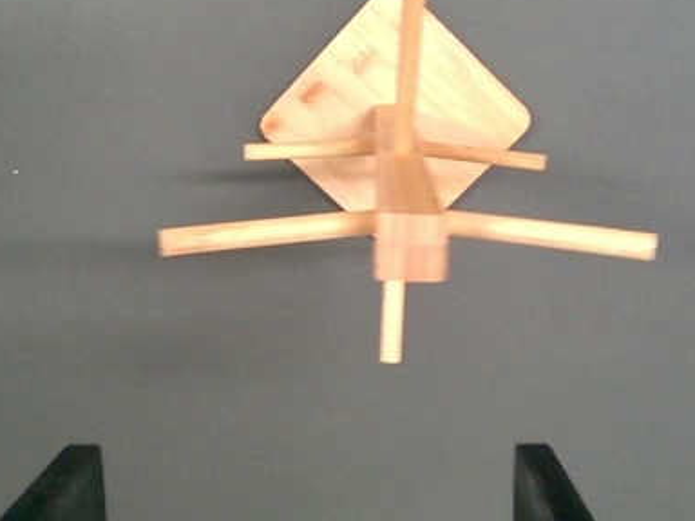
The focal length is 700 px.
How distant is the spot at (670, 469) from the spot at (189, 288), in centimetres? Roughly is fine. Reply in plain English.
The estimated distance from the spot at (670, 469) to the spot at (189, 288) is 47 centimetres.
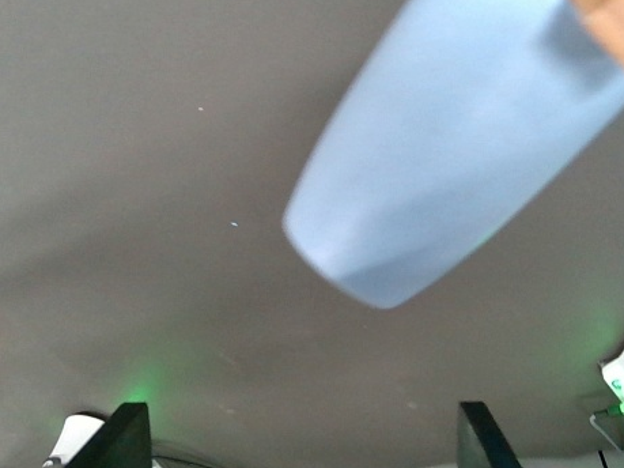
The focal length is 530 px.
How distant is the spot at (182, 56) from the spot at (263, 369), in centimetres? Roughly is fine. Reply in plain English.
The estimated distance from the spot at (182, 56) to the spot at (263, 369) is 48 centimetres.
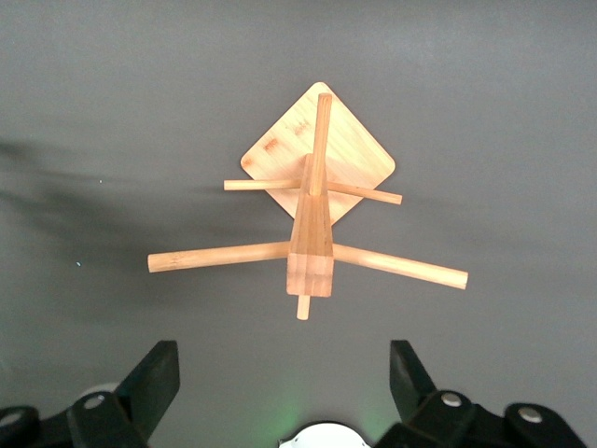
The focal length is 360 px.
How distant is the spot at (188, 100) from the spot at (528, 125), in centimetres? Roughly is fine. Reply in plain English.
The estimated distance from the spot at (188, 100) to the spot at (528, 125) is 47 centimetres.
